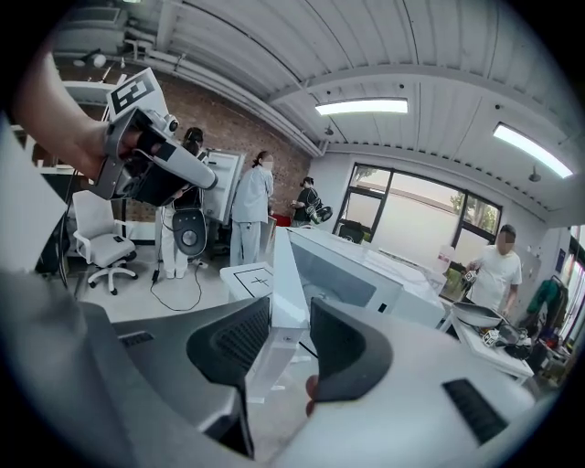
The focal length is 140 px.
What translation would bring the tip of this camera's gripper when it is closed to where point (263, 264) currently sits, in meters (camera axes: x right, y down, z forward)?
(-0.142, 0.114, 0.599)

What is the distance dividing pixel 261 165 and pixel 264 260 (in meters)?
1.682

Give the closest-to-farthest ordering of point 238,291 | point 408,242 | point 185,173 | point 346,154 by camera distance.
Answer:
point 185,173 → point 238,291 → point 408,242 → point 346,154

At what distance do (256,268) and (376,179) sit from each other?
11.280ft

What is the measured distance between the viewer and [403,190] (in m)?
2.487

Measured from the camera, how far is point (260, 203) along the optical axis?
147.9 centimetres

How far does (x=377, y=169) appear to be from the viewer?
283.2 cm

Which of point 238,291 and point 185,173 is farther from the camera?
point 238,291

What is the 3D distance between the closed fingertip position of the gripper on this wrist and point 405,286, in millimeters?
279

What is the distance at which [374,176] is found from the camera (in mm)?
2910

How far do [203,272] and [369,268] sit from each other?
1920 millimetres

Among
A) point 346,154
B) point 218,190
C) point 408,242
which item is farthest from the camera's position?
point 346,154

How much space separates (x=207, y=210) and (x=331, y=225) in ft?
9.201

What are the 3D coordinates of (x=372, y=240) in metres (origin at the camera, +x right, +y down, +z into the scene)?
(1.870, 0.189, 2.947)

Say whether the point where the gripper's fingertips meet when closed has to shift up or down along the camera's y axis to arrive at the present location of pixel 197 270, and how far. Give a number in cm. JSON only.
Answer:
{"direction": "down", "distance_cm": 44.2}

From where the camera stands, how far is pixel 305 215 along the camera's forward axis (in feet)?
8.603

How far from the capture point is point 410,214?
2.405m

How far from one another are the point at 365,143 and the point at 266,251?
327.0 cm

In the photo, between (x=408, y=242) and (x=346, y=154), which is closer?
(x=408, y=242)

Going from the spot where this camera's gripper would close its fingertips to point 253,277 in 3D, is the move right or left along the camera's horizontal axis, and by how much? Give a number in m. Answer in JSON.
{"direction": "left", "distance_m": 0.160}

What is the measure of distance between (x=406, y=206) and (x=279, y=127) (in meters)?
3.156

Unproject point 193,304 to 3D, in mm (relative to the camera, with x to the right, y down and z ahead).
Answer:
(-974, 713, 1103)

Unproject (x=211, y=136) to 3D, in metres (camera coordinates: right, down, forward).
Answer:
(-1.291, -1.545, 1.769)

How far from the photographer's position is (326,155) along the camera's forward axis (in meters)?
3.431

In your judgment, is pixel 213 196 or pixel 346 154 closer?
pixel 213 196

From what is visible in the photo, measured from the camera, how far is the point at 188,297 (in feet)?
3.780

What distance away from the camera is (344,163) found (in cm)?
316.4
